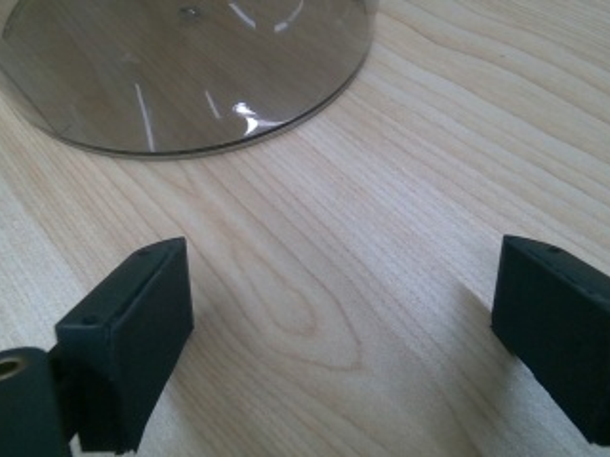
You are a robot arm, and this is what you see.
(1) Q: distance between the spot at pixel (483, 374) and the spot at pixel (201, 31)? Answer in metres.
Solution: It comes to 0.148 metres.
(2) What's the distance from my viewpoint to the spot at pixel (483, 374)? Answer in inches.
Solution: Roughly 3.8 inches.
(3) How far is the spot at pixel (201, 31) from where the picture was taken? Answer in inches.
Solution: The spot at pixel (201, 31) sits about 6.2 inches away.
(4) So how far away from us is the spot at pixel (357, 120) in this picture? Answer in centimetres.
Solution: Its depth is about 13.6 centimetres.
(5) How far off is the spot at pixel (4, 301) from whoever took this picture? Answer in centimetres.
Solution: About 10.6 centimetres from the camera.
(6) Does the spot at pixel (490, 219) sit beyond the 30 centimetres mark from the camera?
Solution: no
